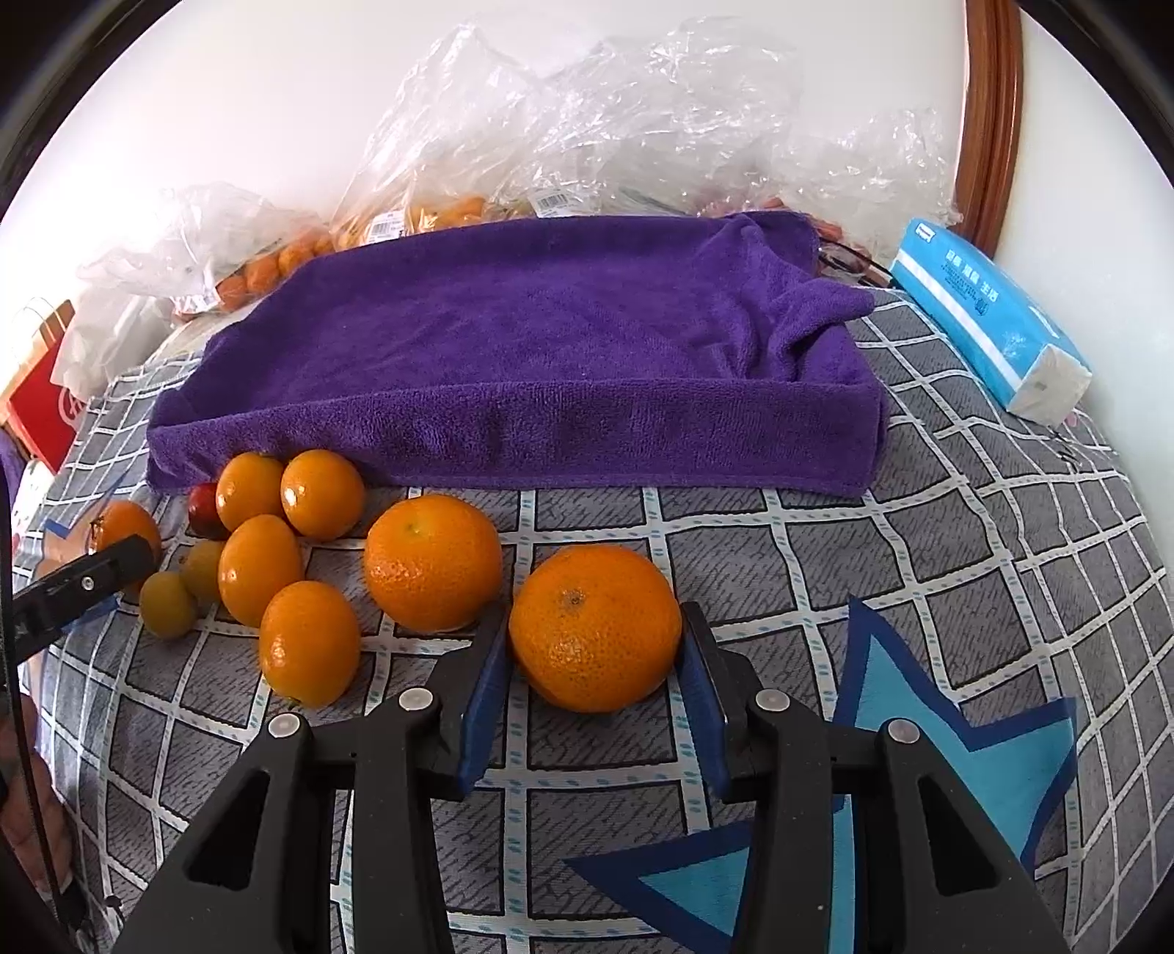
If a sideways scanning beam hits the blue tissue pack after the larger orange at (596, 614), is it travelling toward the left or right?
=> right
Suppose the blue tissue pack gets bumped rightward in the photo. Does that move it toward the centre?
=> no
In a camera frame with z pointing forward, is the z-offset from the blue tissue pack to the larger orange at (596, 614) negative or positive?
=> negative
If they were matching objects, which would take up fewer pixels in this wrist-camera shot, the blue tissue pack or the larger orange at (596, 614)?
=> the blue tissue pack
